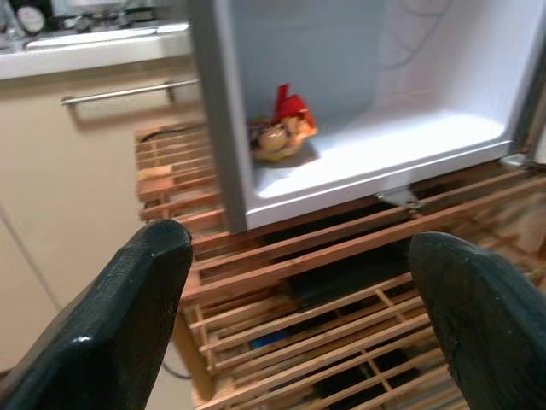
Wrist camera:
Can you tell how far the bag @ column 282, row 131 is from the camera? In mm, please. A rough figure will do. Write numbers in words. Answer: three hundred eighty-five millimetres
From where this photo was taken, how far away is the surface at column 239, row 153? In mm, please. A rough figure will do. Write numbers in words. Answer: three hundred seven millimetres
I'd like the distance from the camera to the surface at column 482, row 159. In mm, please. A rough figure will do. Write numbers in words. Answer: four hundred nineteen millimetres
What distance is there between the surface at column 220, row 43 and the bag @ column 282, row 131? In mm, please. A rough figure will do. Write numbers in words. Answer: one hundred forty millimetres
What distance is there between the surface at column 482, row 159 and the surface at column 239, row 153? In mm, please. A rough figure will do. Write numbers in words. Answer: three hundred four millimetres
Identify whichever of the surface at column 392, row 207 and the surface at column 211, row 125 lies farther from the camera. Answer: the surface at column 392, row 207
